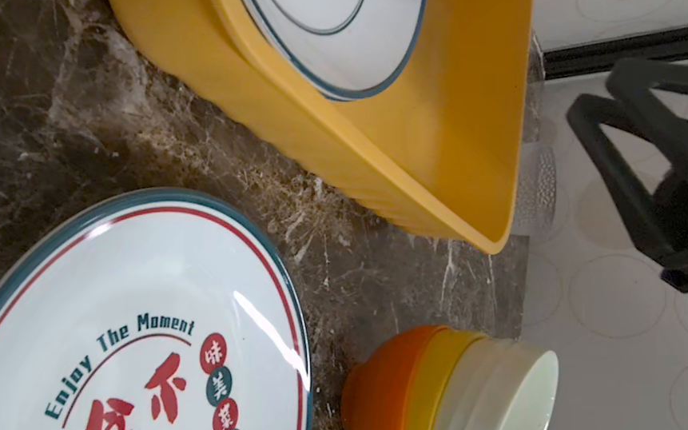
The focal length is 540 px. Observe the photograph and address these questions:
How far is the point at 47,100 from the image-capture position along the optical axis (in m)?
0.178

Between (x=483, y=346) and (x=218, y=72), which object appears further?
(x=483, y=346)

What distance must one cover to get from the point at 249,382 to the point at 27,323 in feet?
0.415

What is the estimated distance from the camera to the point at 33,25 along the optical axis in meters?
0.173

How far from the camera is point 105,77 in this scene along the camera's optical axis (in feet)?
0.656

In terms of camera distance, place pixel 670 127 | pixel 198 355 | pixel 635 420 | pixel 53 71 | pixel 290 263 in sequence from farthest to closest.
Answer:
1. pixel 635 420
2. pixel 290 263
3. pixel 670 127
4. pixel 198 355
5. pixel 53 71

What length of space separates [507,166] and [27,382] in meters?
0.367

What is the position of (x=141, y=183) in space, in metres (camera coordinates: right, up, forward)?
(-0.086, 0.013, 0.215)

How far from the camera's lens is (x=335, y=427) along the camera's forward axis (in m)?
0.358

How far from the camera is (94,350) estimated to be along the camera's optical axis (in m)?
0.180

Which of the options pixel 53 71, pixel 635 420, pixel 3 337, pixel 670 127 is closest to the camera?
pixel 3 337

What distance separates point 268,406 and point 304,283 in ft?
0.260

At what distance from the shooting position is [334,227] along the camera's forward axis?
35.5 centimetres

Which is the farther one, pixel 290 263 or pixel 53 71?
pixel 290 263

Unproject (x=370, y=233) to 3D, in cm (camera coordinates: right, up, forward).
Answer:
(1.5, -1.3, 39.9)

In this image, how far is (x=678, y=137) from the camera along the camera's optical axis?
268 mm

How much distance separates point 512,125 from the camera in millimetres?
448

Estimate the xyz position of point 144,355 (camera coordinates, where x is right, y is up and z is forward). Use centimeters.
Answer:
(-8.0, -5.3, 20.2)

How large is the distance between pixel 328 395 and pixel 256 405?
9.6 centimetres

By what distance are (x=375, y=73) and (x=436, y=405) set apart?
0.171m

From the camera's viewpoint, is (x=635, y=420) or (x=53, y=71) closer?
(x=53, y=71)

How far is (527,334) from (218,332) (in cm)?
68.3

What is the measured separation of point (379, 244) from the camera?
41.2 cm
